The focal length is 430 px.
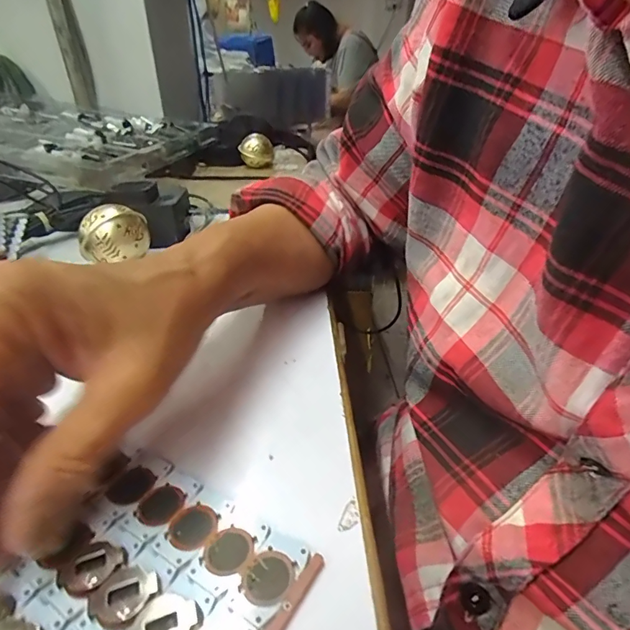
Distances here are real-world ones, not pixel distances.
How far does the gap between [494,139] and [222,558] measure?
0.705 ft

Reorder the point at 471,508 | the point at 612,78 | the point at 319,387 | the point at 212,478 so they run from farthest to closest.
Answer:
the point at 319,387 > the point at 471,508 > the point at 212,478 > the point at 612,78

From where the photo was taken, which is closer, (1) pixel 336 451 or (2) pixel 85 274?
(2) pixel 85 274

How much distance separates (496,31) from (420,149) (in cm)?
6.0

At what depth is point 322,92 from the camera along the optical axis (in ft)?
4.153

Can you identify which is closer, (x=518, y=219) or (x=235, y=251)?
(x=518, y=219)

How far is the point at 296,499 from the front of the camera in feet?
0.582

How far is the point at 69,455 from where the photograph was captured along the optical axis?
146mm

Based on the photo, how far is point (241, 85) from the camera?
1.359m

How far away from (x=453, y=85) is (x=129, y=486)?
0.780ft

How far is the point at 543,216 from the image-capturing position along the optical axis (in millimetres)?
193

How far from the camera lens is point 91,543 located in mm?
161

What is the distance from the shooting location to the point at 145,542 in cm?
16.1

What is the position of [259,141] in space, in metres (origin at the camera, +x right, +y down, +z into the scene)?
(-0.093, -0.292, 0.726)

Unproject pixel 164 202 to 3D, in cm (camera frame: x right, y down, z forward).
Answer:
(-14.6, -10.8, 41.8)

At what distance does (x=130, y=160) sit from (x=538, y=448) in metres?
0.562

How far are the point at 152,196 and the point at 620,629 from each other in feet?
1.450

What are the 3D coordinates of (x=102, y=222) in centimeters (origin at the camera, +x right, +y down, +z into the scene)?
(-17.3, -7.6, 35.3)

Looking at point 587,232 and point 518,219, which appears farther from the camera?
point 518,219

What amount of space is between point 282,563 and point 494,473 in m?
0.116

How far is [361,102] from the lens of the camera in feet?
1.026

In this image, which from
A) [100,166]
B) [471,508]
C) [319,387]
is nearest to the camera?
[471,508]

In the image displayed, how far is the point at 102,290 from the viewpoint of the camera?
0.523 feet
